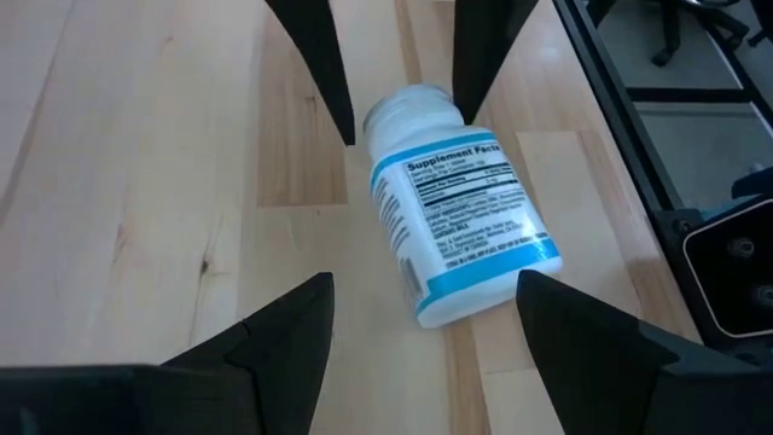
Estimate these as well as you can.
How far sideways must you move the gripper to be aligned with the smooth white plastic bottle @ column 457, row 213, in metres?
0.011 metres to the right.

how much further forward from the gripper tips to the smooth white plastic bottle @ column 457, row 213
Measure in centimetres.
~2.4 centimetres.

